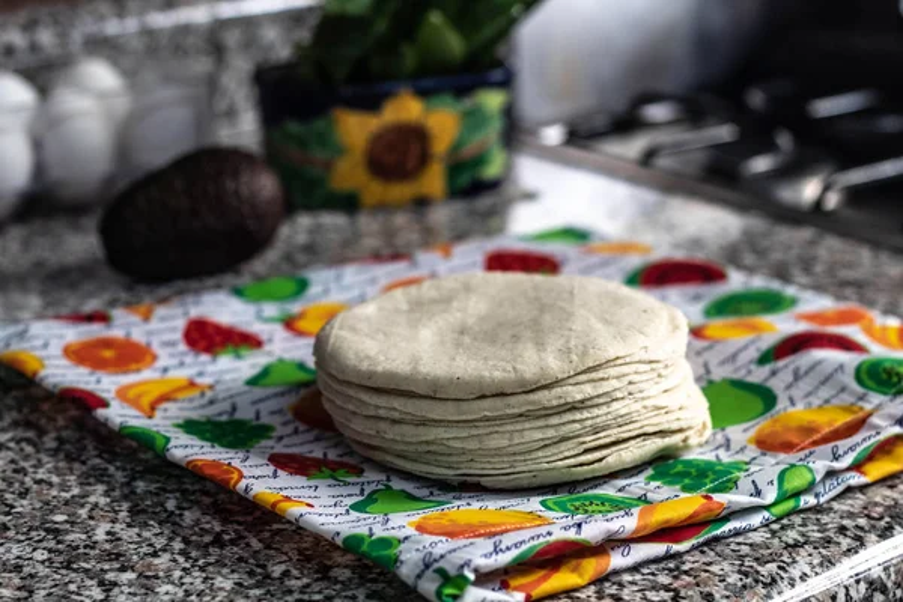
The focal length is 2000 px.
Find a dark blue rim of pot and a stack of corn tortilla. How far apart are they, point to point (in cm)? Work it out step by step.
Dark blue rim of pot: at (357, 97), depth ~ 113.7 cm
Stack of corn tortilla: at (510, 378), depth ~ 78.7 cm
Offset in the image plane ~ 16.5 cm
Depth offset = 113.7 - 78.7 = 35.0 cm
Total distance = sqrt(offset in the image plane**2 + depth offset**2) = sqrt(16.5**2 + 35.0**2) = 38.7 cm
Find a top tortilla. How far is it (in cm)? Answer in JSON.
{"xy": [492, 333], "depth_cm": 83.3}
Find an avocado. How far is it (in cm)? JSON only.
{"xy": [193, 217], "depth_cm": 102.7}
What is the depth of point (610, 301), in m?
0.848
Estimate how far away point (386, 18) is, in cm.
111.3
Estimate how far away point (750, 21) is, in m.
1.465
